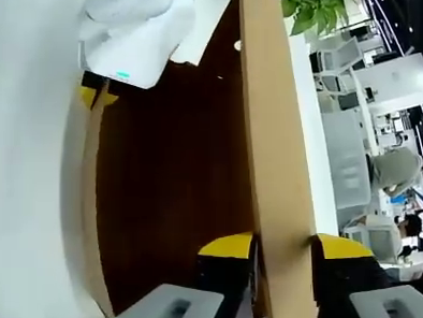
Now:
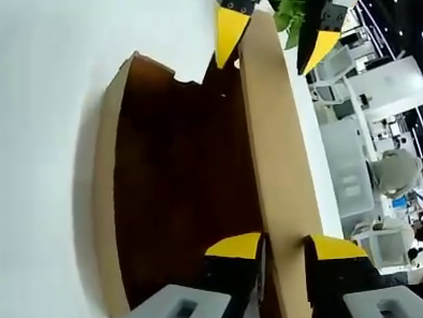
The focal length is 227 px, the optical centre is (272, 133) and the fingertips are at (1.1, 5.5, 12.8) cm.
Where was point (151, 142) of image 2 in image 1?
[143, 123]
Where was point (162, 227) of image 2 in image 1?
[150, 208]
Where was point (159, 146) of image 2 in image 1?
[150, 128]
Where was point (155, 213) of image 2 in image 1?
[143, 194]
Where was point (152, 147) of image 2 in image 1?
[144, 129]
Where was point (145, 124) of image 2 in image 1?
[137, 104]
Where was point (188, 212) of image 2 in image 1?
[178, 193]
